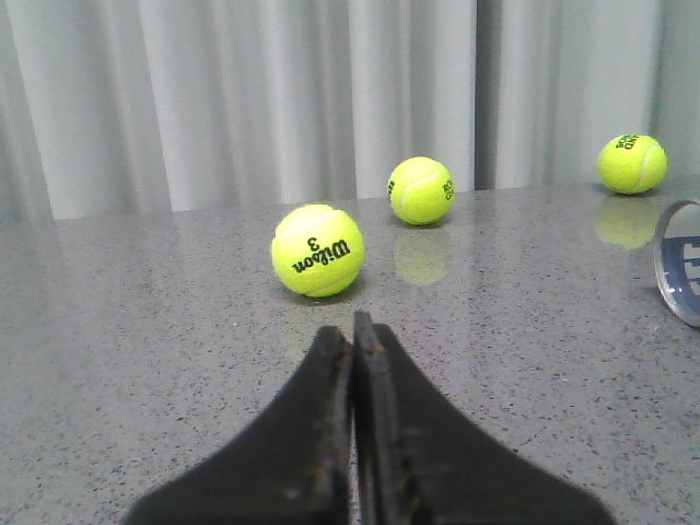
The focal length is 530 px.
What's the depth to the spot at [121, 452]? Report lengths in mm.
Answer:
252
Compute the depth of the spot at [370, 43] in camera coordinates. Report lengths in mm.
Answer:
616
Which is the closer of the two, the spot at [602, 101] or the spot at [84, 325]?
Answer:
spot at [84, 325]
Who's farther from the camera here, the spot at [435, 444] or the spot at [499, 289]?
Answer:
spot at [499, 289]
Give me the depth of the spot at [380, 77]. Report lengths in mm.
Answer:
634
